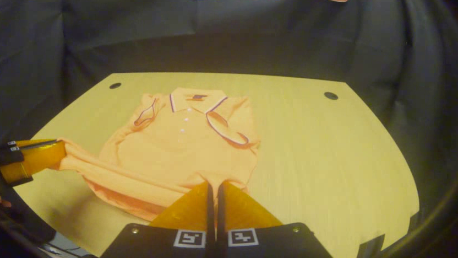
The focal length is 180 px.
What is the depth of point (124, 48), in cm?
68.6
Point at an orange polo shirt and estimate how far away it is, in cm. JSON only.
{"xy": [185, 144], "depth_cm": 36.0}
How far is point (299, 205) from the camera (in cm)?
22.3
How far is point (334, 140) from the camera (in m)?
0.335
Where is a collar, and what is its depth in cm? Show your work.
Location: (202, 100)
Edge pixels: (170, 99), (221, 102)
Size in pixels = √((221 - 170)² + (102 - 99)²) = 51 px
Physical size ≈ 15.1 cm
Depth = focal length × physical size / size in pixels = 180 × 15.1 / 51 = 53.3 cm
